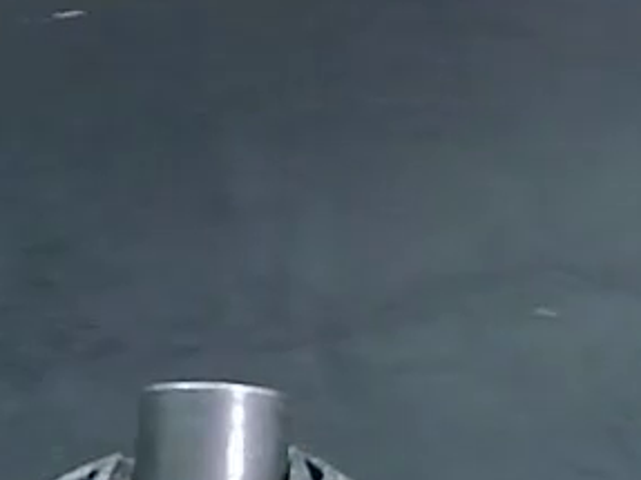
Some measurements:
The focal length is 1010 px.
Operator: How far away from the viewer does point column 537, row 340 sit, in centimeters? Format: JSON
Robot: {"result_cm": 30.2}
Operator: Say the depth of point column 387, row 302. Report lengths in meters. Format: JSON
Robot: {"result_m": 0.303}
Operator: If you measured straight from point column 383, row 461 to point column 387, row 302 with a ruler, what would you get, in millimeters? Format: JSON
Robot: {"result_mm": 52}
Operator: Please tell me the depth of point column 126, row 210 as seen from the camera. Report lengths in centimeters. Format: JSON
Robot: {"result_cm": 31.2}
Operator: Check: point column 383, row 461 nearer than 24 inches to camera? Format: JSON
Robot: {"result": true}
